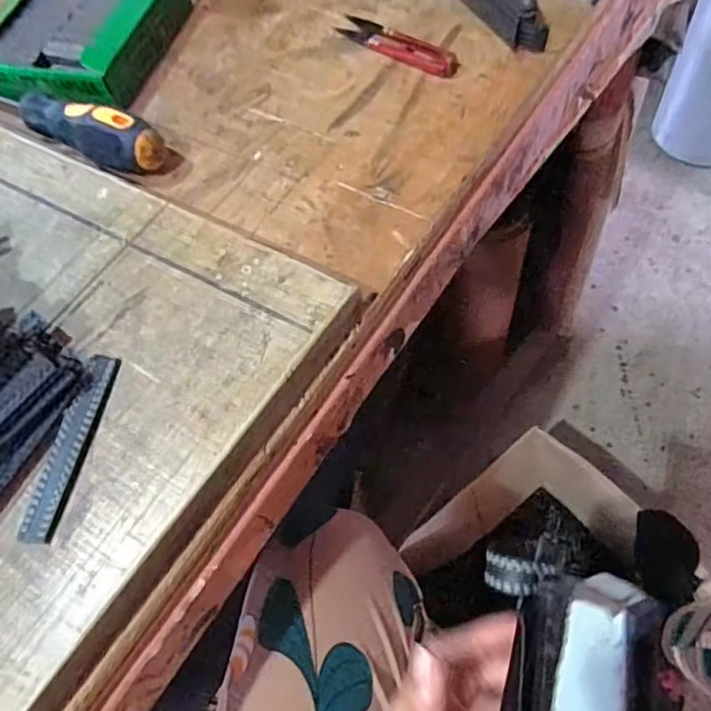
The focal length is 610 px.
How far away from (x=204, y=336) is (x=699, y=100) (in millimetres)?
1482

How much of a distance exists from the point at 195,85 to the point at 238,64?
1.40 inches

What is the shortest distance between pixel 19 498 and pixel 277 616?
0.651 feet

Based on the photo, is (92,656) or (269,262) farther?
(269,262)

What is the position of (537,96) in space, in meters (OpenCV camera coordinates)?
(0.128, -0.177, 0.434)

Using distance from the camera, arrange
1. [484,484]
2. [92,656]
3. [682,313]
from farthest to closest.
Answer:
[682,313]
[484,484]
[92,656]

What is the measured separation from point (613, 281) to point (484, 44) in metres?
0.987

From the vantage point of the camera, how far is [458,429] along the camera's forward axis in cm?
101.2

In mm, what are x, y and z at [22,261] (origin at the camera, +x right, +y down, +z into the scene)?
(-179, -48, 360)

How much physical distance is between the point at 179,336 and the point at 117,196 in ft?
0.374

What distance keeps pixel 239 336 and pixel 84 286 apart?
0.097 meters

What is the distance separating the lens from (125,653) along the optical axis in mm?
265

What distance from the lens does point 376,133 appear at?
1.359ft

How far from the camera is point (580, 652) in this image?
19.1 cm

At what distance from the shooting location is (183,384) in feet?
0.984

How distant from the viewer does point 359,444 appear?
2.873 ft

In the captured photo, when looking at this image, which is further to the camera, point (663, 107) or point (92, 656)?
point (663, 107)

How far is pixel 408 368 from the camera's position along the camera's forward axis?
0.922 metres

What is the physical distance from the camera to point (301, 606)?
0.409 metres

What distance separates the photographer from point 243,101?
451 mm

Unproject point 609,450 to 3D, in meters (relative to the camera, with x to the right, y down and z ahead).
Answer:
(0.485, 0.182, 1.099)

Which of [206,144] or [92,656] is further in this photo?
[206,144]

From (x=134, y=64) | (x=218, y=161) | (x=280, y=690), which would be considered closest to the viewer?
(x=280, y=690)
